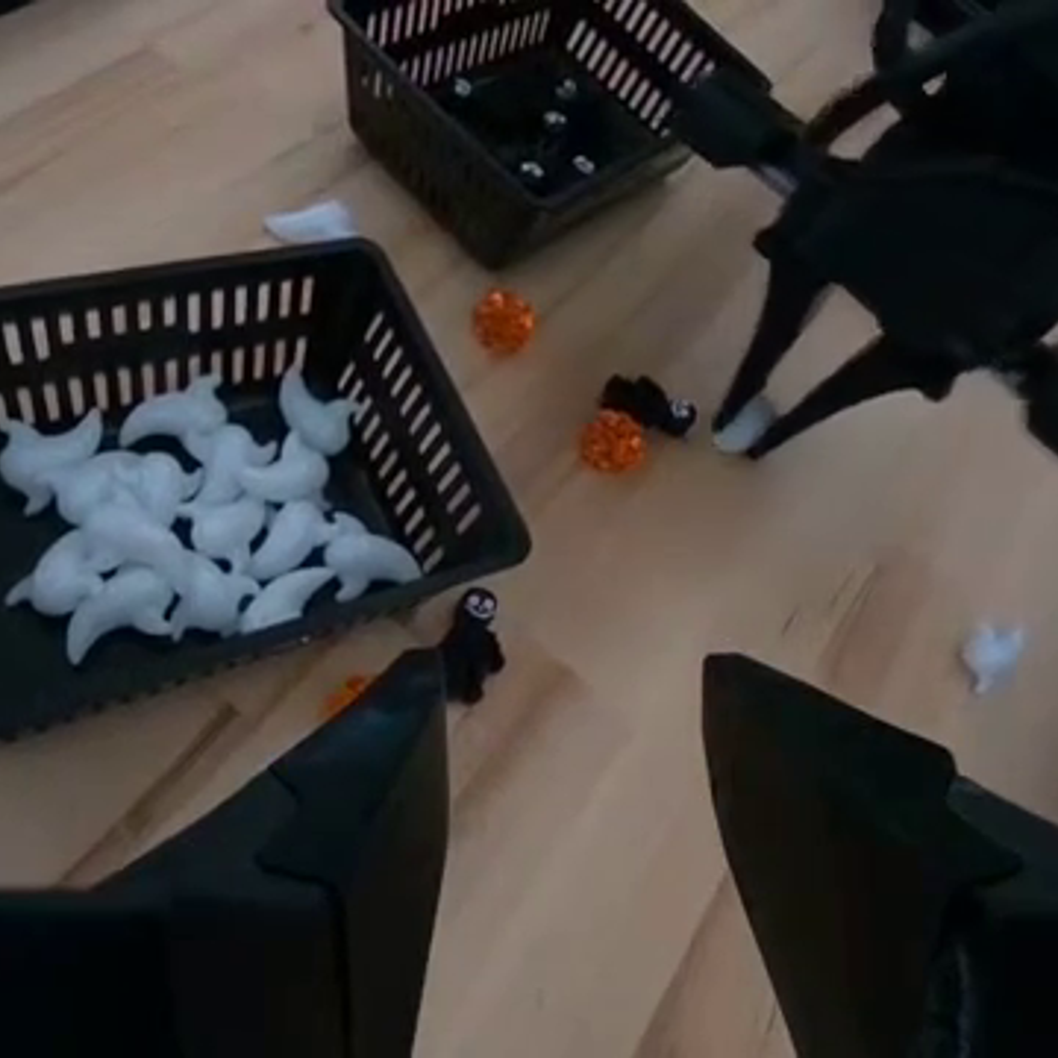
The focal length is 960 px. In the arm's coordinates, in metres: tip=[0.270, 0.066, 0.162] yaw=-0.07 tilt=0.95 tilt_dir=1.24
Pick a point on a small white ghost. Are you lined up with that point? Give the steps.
Small white ghost: pixel (39, 456)
Spot straight below the gripper: (328, 937)
Error right in the image ≈ -0.095 m
Error up in the image ≈ 0.117 m
Image right, in the arm's axes = (cos(yaw), sin(yaw)) = (cos(-0.07), sin(-0.07)) = (0.998, -0.070)
Image up, in the arm's axes = (-sin(yaw), cos(yaw)) = (0.070, 0.998)
Move = error right · image right + error up · image up = -0.095 · (0.998, -0.070) + 0.117 · (0.070, 0.998) = (-0.087, 0.123) m
Target = tip + move = (0.270, 0.066) + (-0.087, 0.123) = (0.183, 0.189) m
Length of the move = √((-0.087)² + 0.123²) = 0.151 m
Lined up (within 0.02 m)? 0.151 ≥ 0.02, so no
